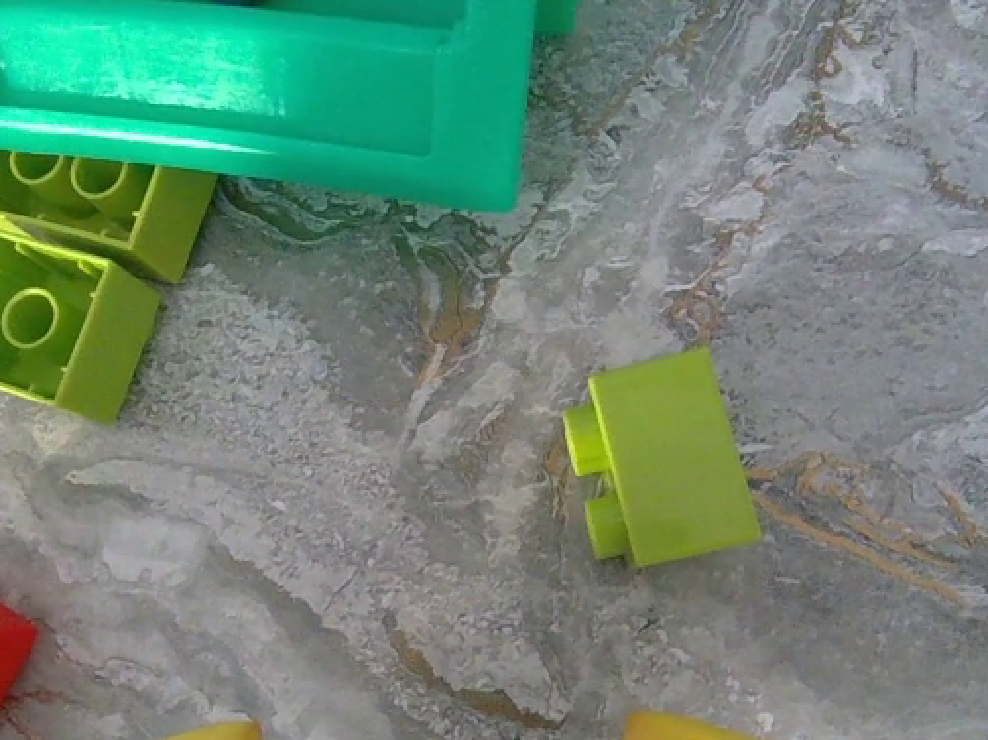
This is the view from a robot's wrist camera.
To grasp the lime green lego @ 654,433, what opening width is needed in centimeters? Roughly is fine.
2 centimetres
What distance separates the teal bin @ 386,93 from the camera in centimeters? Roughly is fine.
13 centimetres
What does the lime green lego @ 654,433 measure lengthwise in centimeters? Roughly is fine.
3 centimetres
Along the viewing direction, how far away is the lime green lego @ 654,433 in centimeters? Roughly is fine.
12 centimetres
